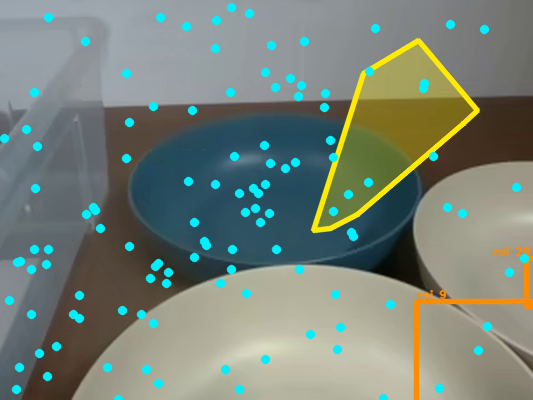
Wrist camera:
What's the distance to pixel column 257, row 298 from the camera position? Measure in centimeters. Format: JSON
{"answer_cm": 29.5}
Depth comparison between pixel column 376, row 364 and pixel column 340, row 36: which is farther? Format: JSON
{"answer": "pixel column 340, row 36"}
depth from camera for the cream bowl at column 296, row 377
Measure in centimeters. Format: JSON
{"answer_cm": 29.4}
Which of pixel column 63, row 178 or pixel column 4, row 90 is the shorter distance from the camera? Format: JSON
{"answer": "pixel column 63, row 178"}
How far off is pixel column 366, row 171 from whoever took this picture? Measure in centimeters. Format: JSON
{"answer_cm": 43.5}
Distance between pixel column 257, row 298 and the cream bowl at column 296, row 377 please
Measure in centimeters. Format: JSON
{"answer_cm": 4.5}
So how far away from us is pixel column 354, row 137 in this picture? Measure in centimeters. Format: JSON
{"answer_cm": 44.4}
